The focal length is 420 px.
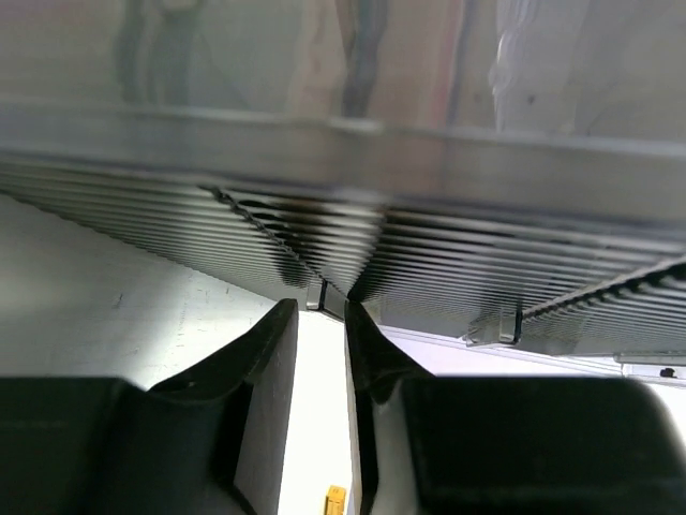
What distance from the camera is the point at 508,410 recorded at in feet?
0.107

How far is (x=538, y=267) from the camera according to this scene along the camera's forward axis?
0.067 m

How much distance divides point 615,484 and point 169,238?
0.314 ft

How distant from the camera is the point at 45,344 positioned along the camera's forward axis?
0.094m

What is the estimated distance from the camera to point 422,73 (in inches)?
1.80

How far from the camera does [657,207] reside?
1.65 inches

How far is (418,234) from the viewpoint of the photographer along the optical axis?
0.204 ft

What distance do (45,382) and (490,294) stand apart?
88mm

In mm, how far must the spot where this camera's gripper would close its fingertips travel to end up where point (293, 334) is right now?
13

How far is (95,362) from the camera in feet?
0.364

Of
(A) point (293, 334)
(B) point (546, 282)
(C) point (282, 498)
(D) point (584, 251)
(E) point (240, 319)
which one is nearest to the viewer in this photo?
(D) point (584, 251)

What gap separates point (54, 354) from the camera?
0.097 metres

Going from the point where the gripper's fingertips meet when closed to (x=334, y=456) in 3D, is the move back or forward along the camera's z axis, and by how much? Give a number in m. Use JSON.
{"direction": "forward", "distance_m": 0.396}

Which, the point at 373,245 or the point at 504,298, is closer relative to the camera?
the point at 373,245

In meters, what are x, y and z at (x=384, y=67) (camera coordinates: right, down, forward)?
(0.005, -0.022, 0.046)

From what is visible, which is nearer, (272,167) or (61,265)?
(272,167)

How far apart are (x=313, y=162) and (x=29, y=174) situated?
48mm

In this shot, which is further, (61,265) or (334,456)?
(334,456)

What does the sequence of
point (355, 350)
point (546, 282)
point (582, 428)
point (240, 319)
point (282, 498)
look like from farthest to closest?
1. point (282, 498)
2. point (240, 319)
3. point (355, 350)
4. point (546, 282)
5. point (582, 428)

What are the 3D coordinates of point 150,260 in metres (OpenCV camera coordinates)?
(-0.056, 0.000, 0.128)

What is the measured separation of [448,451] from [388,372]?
5.0cm

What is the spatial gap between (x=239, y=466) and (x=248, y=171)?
0.052 meters

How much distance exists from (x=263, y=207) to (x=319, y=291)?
6.8 centimetres

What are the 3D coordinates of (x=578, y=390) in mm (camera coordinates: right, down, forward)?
(20, 10, 34)

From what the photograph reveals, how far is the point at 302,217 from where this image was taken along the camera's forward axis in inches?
2.54

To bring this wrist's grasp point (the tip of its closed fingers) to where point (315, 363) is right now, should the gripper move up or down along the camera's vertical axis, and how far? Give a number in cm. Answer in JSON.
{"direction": "down", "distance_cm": 7.2}

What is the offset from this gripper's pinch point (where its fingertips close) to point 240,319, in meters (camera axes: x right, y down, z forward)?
(-0.039, 0.011, 0.051)
